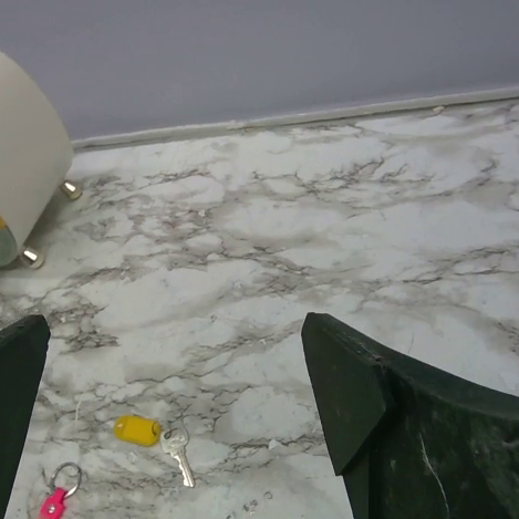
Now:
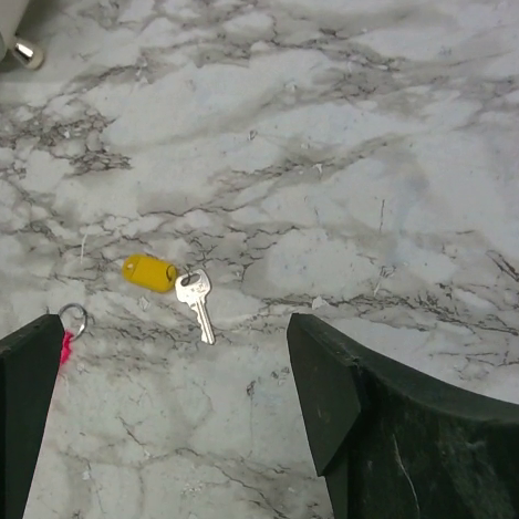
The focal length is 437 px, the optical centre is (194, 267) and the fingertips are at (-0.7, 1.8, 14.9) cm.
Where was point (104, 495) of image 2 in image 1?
out of view
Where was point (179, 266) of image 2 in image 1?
[161, 422]
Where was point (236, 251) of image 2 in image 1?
[207, 408]
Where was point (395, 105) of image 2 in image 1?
[310, 297]
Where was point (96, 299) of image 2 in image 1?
[90, 457]
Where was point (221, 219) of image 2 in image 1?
[194, 383]
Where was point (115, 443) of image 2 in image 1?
out of view
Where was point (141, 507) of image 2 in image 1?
out of view
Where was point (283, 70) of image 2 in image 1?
[231, 273]
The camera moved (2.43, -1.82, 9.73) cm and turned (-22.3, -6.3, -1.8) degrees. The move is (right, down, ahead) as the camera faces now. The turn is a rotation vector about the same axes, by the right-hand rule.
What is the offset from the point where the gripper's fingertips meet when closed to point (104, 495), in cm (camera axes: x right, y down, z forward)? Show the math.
In image 1: out of view, so can't triangulate
Depth ~ 28.5 cm
Right of the camera = (x - centre x) * depth / focal length = (104 - 194) * 28.5 / 437 = -5.9 cm
Down from the camera = (y - centre y) * depth / focal length = (495 - 267) * 28.5 / 437 = 14.9 cm
Offset = (right, down, depth) - fingertips = (-5.9, 14.9, 28.5) - (-0.7, 1.8, 14.9) = (-5.2, 13.1, 13.6) cm
Is that point where the fingertips would close? no
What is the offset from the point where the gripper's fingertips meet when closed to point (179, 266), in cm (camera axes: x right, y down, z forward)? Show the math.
In image 1: (161, 422)
Lens distortion: small
With the camera's turn undone = (161, 422) rotated by (22.3, 6.3, 1.8) degrees = (208, 245)
Disparity in x = 208 - 179 = 29 px
Pixels from centre = 208 - 194 = 14 px
Depth = (focal length * move right - pixels from centre * move ahead) / disparity = (437 * 2.43 - 14 * 9.73) / 29 = (1061.91 - 136.22) / 29 = 925.69 / 29 = 31.9 cm
Right of the camera = (x - centre x) * depth / focal length = (179 - 194) * 31.9 / 437 = -1.1 cm
Down from the camera = (y - centre y) * depth / focal length = (266 - 267) * 31.9 / 437 = -0.1 cm
Offset = (right, down, depth) - fingertips = (-1.1, -0.1, 31.9) - (-0.7, 1.8, 14.9) = (-0.4, -1.9, 17.0) cm
Is that point where the fingertips would close? no
